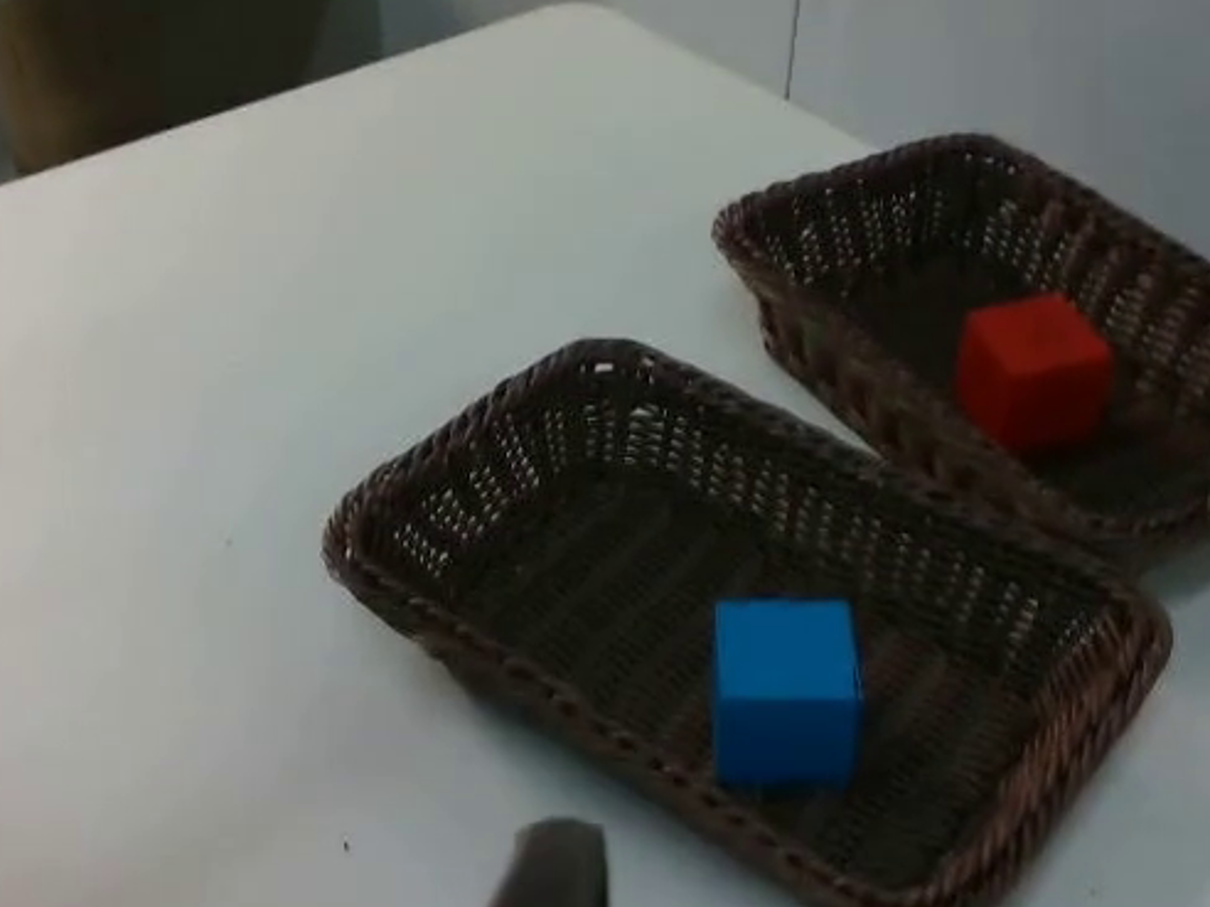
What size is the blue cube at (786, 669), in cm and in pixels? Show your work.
Physical size ≈ 6.7 cm
Opposite edges: (786, 600), (786, 782)
Size in pixels = 782 - 600 = 182 px
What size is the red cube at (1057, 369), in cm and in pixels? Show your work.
Physical size ≈ 7.0 cm
Opposite edges: (958, 391), (1112, 357)
Size in pixels = sqrt((1112 - 958)^2 + (391 - 357)^2) = 158 px
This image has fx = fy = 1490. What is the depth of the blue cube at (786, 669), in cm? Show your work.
Depth = focal length * physical size / size in pixels = 1490 * 6.7 / 182 = 54.9 cm
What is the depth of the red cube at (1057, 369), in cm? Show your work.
Depth = focal length * physical size / size in pixels = 1490 * 7.0 / 158 = 66.0 cm
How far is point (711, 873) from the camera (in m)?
0.549
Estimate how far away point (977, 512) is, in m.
0.600
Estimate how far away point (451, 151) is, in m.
0.946
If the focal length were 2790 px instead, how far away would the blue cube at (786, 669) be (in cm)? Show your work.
Depth = focal length * physical size / size in pixels = 2790 * 6.7 / 182 = 102.7 cm
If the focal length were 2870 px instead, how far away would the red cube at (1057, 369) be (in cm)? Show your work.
Depth = focal length * physical size / size in pixels = 2870 * 7.0 / 158 = 127.2 cm
